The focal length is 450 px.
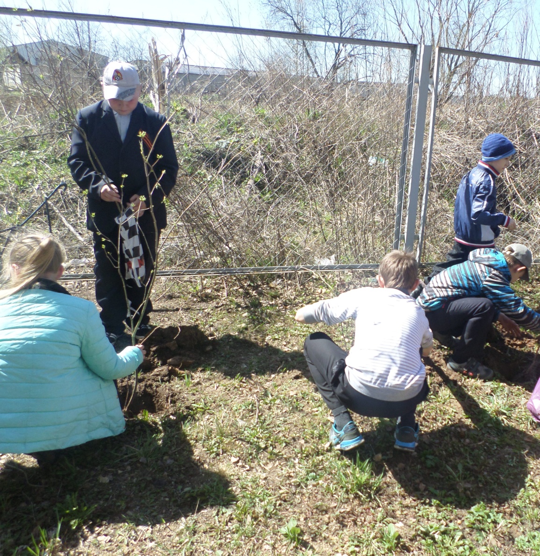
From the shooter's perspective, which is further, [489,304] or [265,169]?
[265,169]

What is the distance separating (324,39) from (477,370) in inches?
109

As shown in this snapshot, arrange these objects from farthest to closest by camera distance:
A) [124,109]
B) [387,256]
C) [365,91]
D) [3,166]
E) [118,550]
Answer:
[3,166]
[365,91]
[124,109]
[387,256]
[118,550]

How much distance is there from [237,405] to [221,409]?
0.36 ft

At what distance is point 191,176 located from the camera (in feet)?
14.5

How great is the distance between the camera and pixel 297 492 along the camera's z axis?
2322 millimetres

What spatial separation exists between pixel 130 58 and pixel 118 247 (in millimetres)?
1793

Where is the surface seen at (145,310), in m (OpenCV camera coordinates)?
(-0.98, 0.25, 3.58)

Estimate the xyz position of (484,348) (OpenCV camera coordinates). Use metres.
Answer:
(1.68, 0.55, 3.58)

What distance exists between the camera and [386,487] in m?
2.35

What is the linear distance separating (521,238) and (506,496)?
361cm

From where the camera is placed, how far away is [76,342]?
7.30 ft

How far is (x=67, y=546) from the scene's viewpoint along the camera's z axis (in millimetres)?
2010

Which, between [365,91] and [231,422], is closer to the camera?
[231,422]

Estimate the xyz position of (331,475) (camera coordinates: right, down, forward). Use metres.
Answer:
(0.33, 1.05, 2.42)

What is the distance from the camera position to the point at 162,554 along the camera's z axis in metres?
1.99

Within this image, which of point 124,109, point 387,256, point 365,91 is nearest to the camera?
point 387,256

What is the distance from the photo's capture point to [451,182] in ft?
18.7

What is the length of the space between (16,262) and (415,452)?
93.0 inches

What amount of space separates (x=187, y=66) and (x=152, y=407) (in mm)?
2720

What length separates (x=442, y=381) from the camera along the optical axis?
324 centimetres

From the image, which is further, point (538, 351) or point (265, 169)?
point (265, 169)

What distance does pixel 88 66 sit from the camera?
3.88 metres
